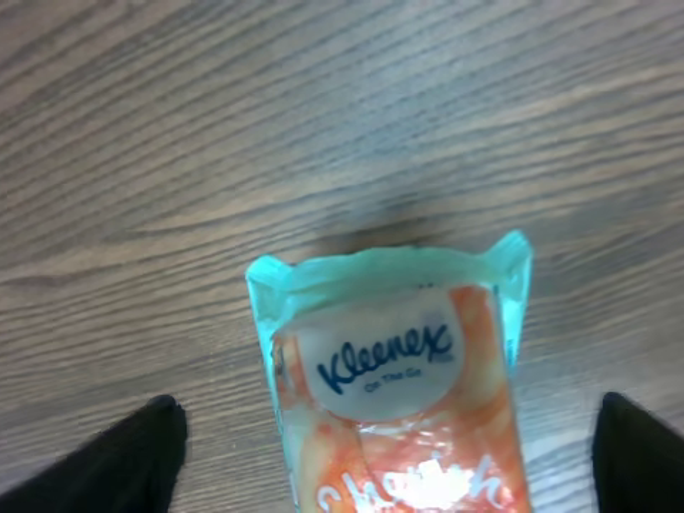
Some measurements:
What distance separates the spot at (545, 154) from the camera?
About 21.0 centimetres.

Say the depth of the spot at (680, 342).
About 21.3 centimetres.

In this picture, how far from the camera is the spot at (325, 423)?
About 10.3 centimetres.

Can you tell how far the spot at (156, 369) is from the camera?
About 25.1 centimetres.

